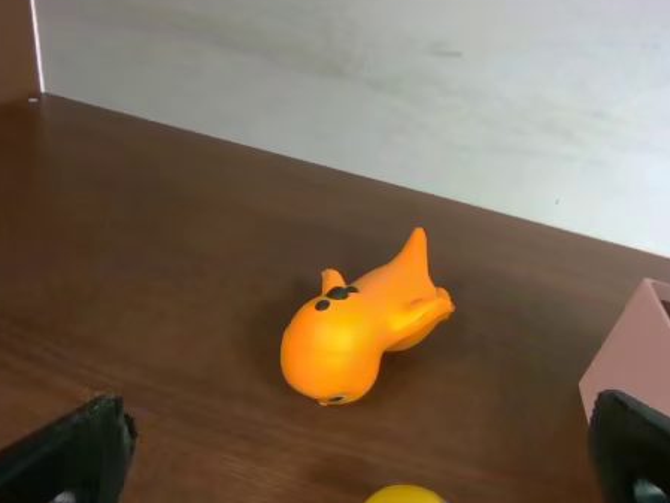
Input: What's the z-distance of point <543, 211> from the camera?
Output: 59.7 centimetres
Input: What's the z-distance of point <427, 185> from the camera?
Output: 62.0 centimetres
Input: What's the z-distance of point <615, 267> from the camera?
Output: 53.8 centimetres
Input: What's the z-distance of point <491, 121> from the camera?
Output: 56.4 centimetres
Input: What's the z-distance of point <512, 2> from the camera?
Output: 50.4 centimetres
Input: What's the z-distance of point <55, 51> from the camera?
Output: 66.2 centimetres
